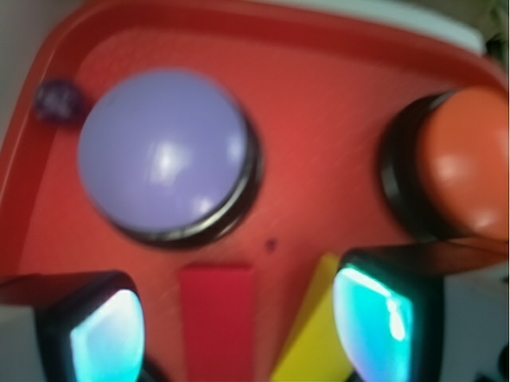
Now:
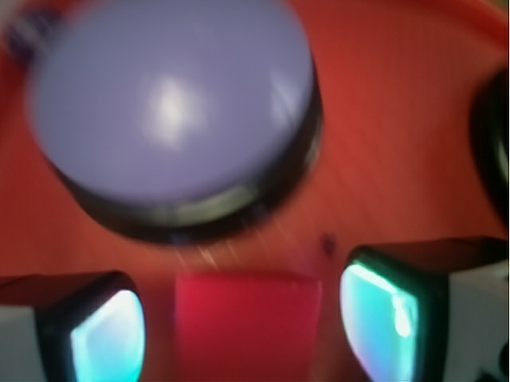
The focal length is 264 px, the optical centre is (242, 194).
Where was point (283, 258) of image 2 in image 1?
[247, 245]
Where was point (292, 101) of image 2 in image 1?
[240, 151]
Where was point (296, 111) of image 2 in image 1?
[243, 157]
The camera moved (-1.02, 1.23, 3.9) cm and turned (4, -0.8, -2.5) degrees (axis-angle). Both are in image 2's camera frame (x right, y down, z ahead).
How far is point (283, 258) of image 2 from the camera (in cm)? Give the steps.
Match in image 1: (247, 245)
Lens distortion: small
With the camera's turn undone = (247, 245) rotated by (-4, 0.8, 2.5) degrees = (248, 265)
Disparity in x = 248 - 283 = -35 px
Pixels from centre = 248 - 242 = 6 px
Depth = (focal length * move right - pixels from centre * move ahead) / disparity = (264 * (-1.02) - 6 * 3.9) / (-35) = (-269.28 - 23.4) / (-35) = -292.68 / (-35) = 8.4 cm
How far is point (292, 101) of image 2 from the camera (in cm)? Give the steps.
Match in image 1: (240, 151)
Lens distortion: small
With the camera's turn undone = (240, 151) rotated by (-4, 0.8, 2.5) degrees = (245, 170)
Disparity in y = 170 - 101 = 69 px
Pixels from centre = 170 - 194 = -24 px
Depth = (focal length * move down - pixels from centre * move ahead) / disparity = (264 * 1.23 - (-24) * 3.9) / 69 = (324.72 - (-93.6)) / 69 = 418.32 / 69 = 6.1 cm
